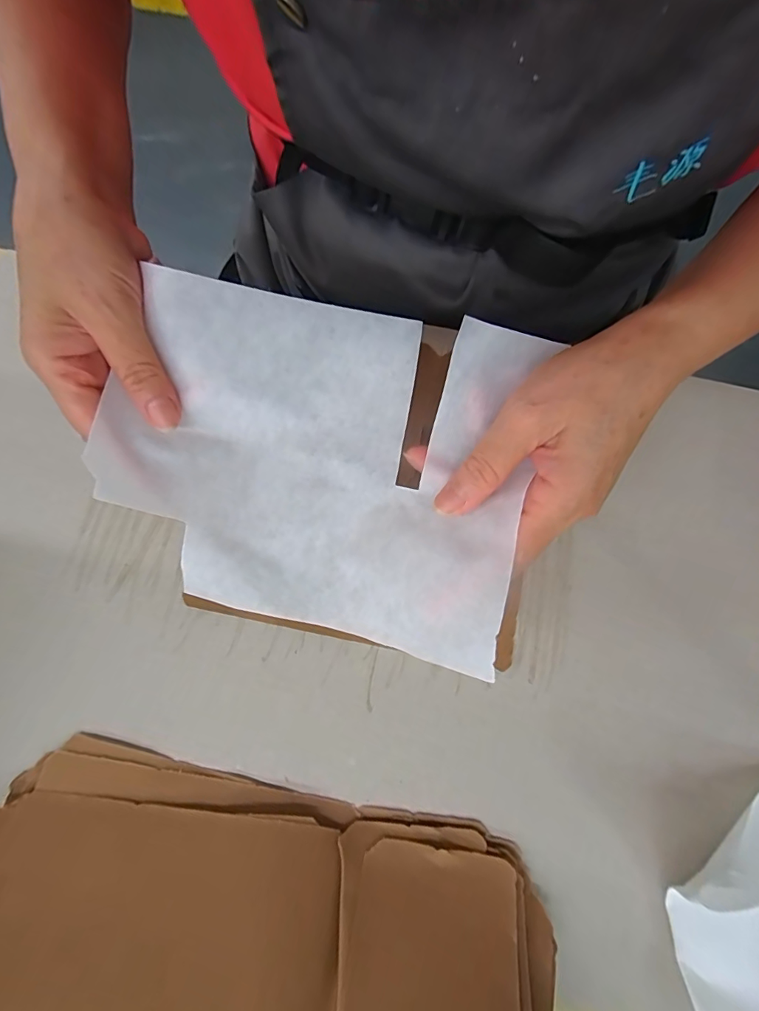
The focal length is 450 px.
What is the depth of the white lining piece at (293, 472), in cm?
23.8
